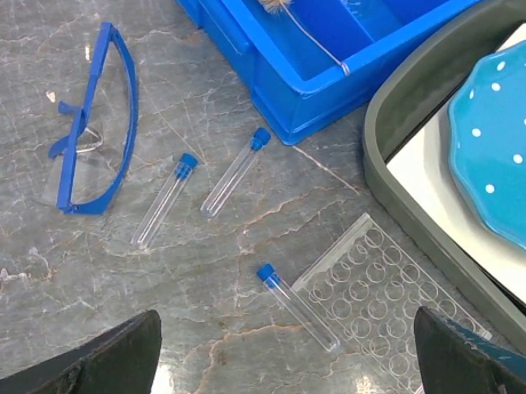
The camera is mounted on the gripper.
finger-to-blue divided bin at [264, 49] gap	8.9 inches.
